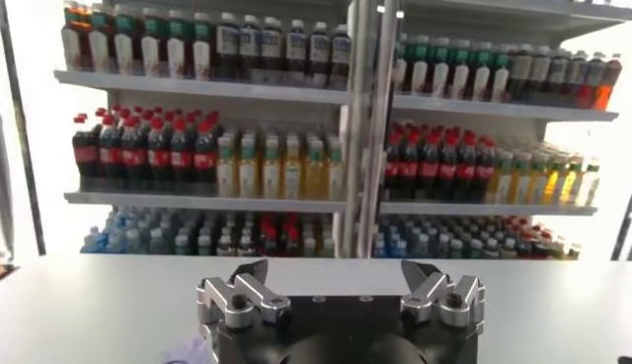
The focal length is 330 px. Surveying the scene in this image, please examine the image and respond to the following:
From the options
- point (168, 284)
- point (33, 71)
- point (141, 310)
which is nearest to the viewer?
point (141, 310)

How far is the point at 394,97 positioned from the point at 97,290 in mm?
900

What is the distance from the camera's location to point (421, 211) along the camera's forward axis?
113.8 centimetres

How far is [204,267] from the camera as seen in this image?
526 mm

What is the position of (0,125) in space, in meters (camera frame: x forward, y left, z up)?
(1.504, 1.488, 0.279)

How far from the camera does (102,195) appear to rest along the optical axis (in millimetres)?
1001

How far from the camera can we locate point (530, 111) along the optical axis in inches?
43.99

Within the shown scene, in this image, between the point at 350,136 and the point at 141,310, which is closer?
the point at 141,310

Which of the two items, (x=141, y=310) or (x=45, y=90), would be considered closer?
(x=141, y=310)

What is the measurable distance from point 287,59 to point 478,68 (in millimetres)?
645

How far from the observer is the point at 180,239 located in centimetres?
108.4

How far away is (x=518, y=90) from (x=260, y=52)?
903mm

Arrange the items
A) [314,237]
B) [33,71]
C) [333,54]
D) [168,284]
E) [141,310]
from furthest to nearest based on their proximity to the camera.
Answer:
[33,71], [314,237], [333,54], [168,284], [141,310]

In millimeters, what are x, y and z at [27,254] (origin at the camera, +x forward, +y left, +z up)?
(1737, 1579, -375)

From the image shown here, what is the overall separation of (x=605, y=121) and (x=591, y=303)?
3.223ft

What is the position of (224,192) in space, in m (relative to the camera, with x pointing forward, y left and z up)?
(1.063, 0.309, -0.024)

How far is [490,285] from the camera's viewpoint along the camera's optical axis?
0.545 metres

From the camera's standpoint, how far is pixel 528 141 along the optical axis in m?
1.409

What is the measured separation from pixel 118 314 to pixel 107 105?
1.146 metres

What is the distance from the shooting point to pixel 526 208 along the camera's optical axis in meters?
1.179

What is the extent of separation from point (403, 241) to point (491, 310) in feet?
2.316

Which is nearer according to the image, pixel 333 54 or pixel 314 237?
pixel 333 54

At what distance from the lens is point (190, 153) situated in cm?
102.5
